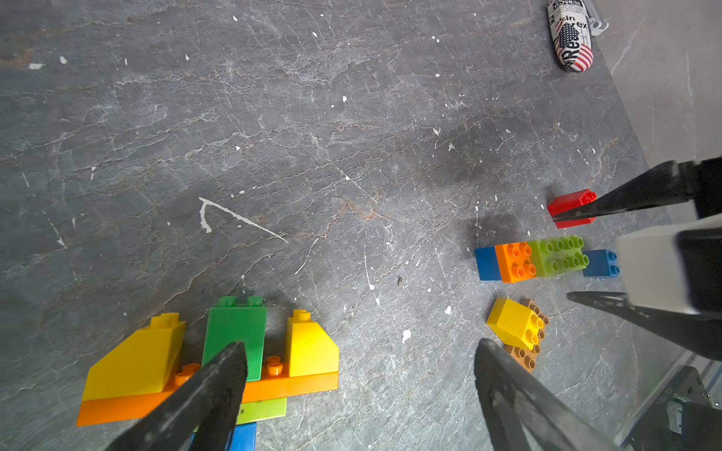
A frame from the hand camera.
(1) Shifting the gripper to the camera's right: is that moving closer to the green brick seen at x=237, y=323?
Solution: No.
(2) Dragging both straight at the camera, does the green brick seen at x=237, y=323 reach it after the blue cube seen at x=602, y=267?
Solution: No.
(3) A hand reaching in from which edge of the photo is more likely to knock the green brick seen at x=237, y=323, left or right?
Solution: Left.
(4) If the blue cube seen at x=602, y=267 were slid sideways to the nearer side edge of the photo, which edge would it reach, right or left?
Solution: Right.
